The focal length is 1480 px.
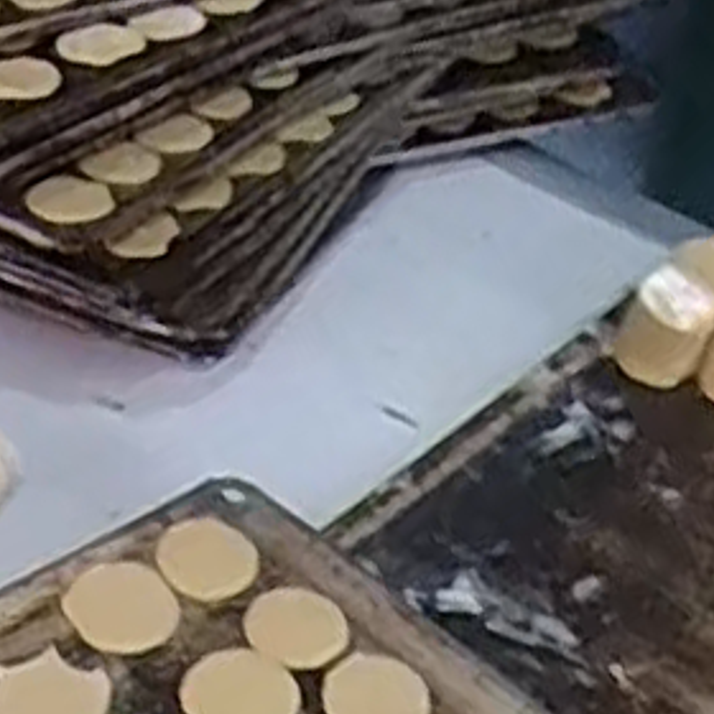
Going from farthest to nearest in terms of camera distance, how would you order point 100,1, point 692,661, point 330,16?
point 330,16 > point 100,1 > point 692,661

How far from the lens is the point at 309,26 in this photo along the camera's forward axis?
0.621 meters

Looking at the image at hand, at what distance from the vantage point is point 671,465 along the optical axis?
1.936 ft

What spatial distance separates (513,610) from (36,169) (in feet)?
0.750

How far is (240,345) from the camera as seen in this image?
0.617 meters

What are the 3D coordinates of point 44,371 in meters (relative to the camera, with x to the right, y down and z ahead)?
(-0.126, 0.006, 0.586)

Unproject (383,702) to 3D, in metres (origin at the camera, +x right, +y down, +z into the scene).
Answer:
(0.008, 0.099, 0.425)

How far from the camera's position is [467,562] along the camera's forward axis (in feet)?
1.738

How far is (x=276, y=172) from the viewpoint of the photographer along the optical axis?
60.8cm

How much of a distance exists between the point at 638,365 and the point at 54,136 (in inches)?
10.48

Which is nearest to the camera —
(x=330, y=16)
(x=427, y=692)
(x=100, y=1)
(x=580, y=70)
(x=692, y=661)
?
(x=427, y=692)

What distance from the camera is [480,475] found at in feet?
1.880

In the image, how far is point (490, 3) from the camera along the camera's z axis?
2.253ft

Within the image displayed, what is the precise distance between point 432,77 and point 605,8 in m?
0.114

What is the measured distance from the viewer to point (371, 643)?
441 mm

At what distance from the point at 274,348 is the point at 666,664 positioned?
0.214 metres

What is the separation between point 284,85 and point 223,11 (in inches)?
2.05

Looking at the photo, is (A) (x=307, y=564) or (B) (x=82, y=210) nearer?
(A) (x=307, y=564)

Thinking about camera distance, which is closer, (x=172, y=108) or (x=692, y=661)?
(x=692, y=661)

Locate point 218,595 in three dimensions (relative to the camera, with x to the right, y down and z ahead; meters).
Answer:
(-0.043, 0.074, 0.454)

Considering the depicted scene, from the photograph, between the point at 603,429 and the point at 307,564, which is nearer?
the point at 307,564

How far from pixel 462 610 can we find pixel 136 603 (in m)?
0.125

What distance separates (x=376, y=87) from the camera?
667mm
